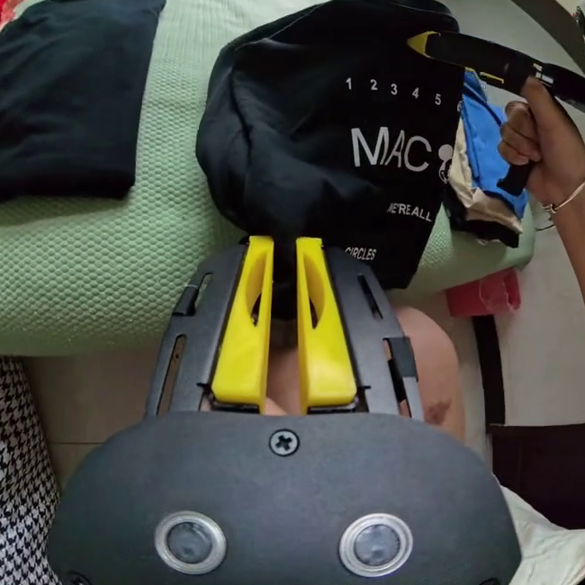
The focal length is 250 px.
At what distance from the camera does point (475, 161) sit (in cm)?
41.1

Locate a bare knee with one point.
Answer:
(429, 371)

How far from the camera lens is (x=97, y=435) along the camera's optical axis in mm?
559

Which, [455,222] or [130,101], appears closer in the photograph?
[130,101]

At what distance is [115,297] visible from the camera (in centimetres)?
22.4

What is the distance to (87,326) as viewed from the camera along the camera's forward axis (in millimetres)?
218

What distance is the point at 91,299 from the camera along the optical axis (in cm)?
21.3

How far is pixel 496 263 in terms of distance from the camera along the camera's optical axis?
64.9 centimetres

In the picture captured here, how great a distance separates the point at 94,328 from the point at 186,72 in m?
0.365

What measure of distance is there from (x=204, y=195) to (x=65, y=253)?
0.168m

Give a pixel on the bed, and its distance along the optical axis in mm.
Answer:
(78, 263), 202 mm

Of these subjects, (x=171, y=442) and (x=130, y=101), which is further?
(x=130, y=101)

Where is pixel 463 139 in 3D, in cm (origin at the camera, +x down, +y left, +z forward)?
(-33.1, -39.6, 42.7)

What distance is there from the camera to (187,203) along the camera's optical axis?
257 millimetres

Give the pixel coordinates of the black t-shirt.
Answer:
(330, 146)

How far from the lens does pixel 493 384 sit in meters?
1.407

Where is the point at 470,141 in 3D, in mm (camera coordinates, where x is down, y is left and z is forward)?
(-320, -405, 418)

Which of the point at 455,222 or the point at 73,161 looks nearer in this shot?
the point at 73,161

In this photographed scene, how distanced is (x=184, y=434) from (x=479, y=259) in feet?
2.412

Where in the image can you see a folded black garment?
(43,92)

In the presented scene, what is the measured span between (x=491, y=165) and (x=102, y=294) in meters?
0.718
